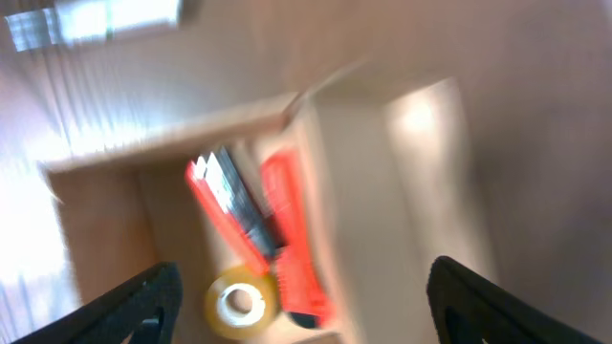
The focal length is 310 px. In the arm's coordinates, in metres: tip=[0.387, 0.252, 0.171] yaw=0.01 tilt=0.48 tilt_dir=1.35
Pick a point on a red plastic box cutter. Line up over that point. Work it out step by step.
Red plastic box cutter: at (304, 301)
Where the gripper would land: (279, 218)
Gap right in the picture ~ 0.022 m
Gap up in the picture ~ -0.070 m
Picture right, in the arm's axes = (cos(yaw), sin(yaw)) = (cos(0.01), sin(0.01)) = (1.000, 0.010)
Picture up, in the arm's axes = (-sin(yaw), cos(yaw)) = (-0.010, 1.000)
Move = gap right * picture right + gap up * picture up = 0.022 * (1.000, 0.010) + (-0.070) * (-0.010, 1.000) = (0.023, -0.070) m
Target = tip + move = (0.387, 0.252) + (0.023, -0.070) = (0.410, 0.182) m
Distance to move = sqrt(0.023**2 + (-0.070)**2) = 0.074 m
Lined up to begin with (within 0.02 m)? 0.074 >= 0.02, so no
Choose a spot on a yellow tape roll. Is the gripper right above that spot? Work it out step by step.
Yellow tape roll: at (234, 324)
Where the gripper would land: (279, 218)
Gap right in the picture ~ -0.037 m
Gap up in the picture ~ -0.091 m
Picture right, in the arm's axes = (cos(yaw), sin(yaw)) = (cos(0.01), sin(0.01)) = (1.000, 0.010)
Picture up, in the arm's axes = (-sin(yaw), cos(yaw)) = (-0.010, 1.000)
Move = gap right * picture right + gap up * picture up = -0.037 * (1.000, 0.010) + (-0.091) * (-0.010, 1.000) = (-0.036, -0.091) m
Target = tip + move = (0.387, 0.252) + (-0.036, -0.091) = (0.351, 0.161) m
Distance to move = sqrt((-0.036)**2 + (-0.091)**2) = 0.098 m
Lined up (within 0.02 m)? 0.098 >= 0.02, so no
